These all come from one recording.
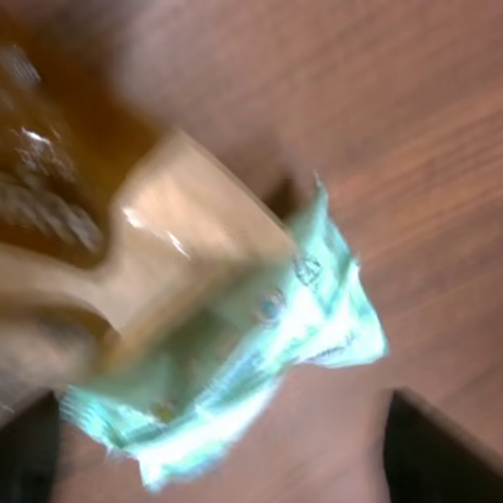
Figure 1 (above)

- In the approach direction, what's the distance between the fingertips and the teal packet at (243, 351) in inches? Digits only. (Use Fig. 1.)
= 1.3
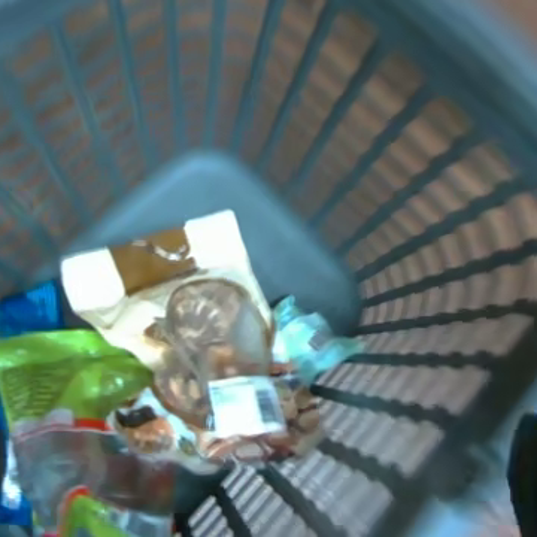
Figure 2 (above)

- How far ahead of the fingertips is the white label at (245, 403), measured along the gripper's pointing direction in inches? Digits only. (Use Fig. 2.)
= 7.3
